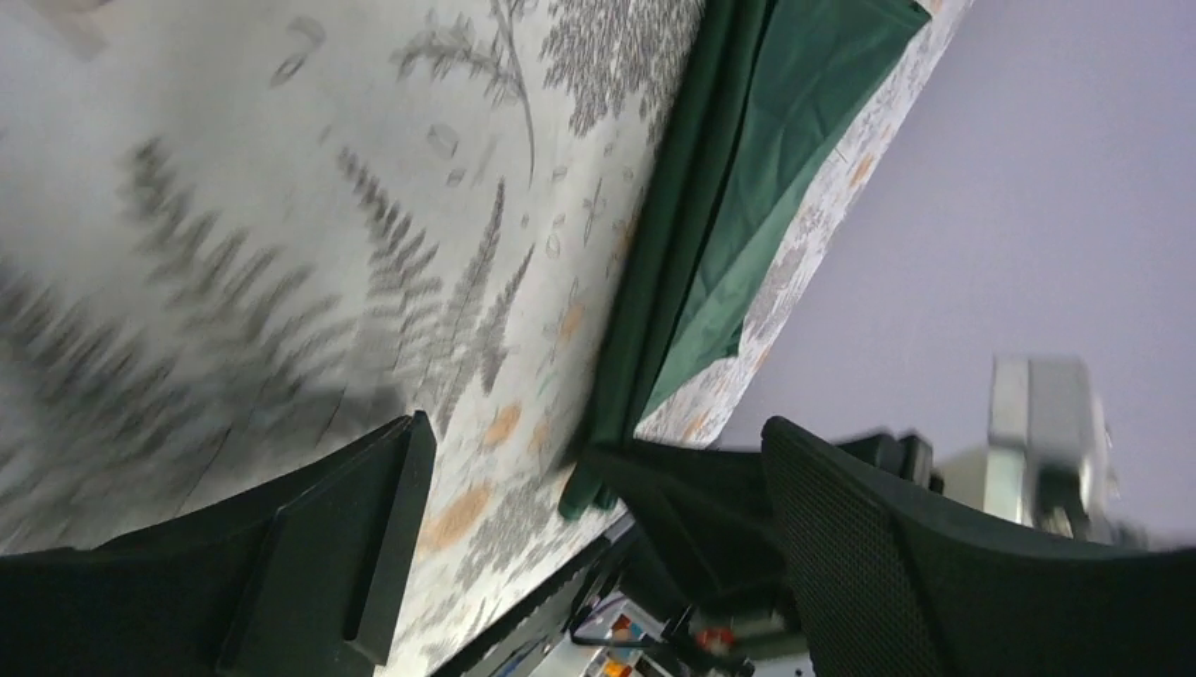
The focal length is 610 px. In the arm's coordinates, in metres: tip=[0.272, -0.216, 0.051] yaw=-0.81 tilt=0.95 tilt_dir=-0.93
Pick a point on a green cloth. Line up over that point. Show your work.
Green cloth: at (790, 57)
Going straight down, the gripper lands at: (473, 344)
Offset right in the picture ≈ 0.162 m
Offset up in the picture ≈ 0.008 m
Picture right, in the arm's axes = (cos(yaw), sin(yaw)) = (cos(-0.81), sin(-0.81)) = (0.689, -0.724)
Picture up, in the arm's axes = (-sin(yaw), cos(yaw)) = (0.724, 0.689)
Move = offset right * picture right + offset up * picture up = 0.162 * (0.689, -0.724) + 0.008 * (0.724, 0.689) = (0.117, -0.112) m
Target = tip + move = (0.272, -0.216) + (0.117, -0.112) = (0.389, -0.328) m
Distance to move = sqrt(0.117^2 + (-0.112)^2) = 0.162 m
Lined up before the move (within 0.02 m)? 0.162 >= 0.02, so no
